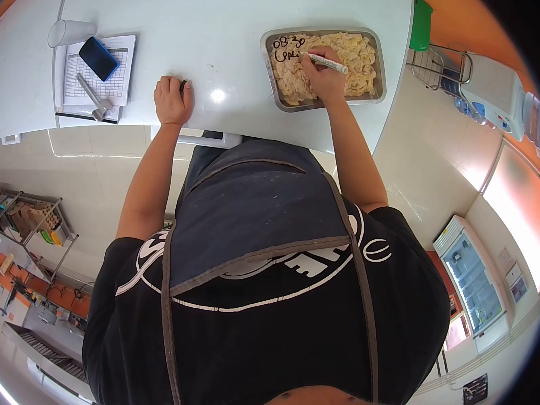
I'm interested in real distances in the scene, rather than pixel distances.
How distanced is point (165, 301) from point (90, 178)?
2.131 metres

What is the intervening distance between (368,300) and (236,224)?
0.458 feet

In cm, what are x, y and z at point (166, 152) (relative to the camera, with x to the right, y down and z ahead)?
(-23.1, -11.6, 42.0)

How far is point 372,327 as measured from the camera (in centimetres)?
13.4

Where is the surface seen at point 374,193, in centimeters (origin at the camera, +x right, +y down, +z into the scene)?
(23.1, -2.2, 41.3)

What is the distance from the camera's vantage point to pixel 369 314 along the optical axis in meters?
0.139

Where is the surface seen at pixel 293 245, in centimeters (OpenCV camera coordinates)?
(1.9, 3.3, 15.8)

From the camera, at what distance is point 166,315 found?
0.145 meters

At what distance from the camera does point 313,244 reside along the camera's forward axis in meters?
0.160

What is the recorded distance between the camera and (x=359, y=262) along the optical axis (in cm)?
16.3

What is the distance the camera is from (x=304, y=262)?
0.181m

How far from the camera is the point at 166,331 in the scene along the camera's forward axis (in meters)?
0.137

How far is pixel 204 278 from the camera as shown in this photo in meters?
0.155

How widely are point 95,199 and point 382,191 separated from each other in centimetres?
241.3

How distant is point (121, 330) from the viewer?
12.7cm
